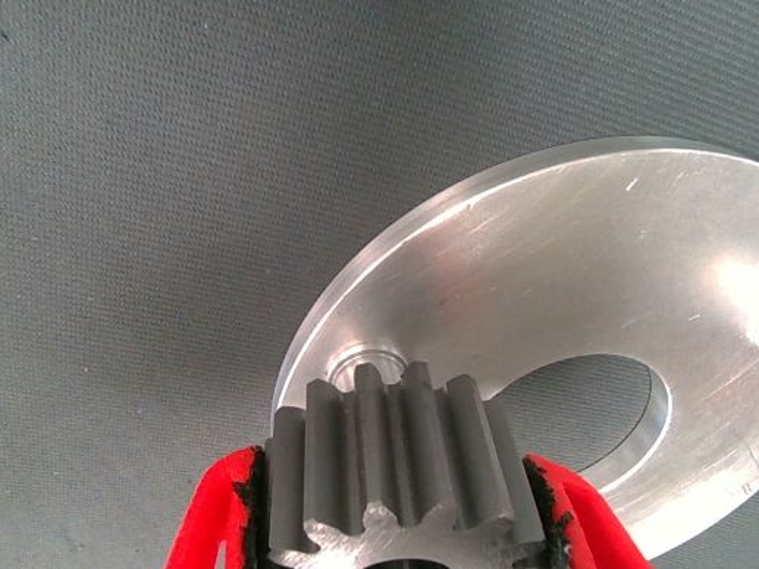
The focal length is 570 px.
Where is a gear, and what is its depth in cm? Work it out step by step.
Position in the image: (405, 525)
Edges: (269, 498), (534, 507)
Apparent size = √((534 − 269)² + (507 − 498)²) = 265 px
Physical size ≈ 3.7 cm
Depth = focal length × physical size / apparent size = 570 × 3.7 / 265 = 8.0 cm
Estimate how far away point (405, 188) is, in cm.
9.9
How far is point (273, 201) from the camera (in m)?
0.097
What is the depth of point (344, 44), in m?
0.084
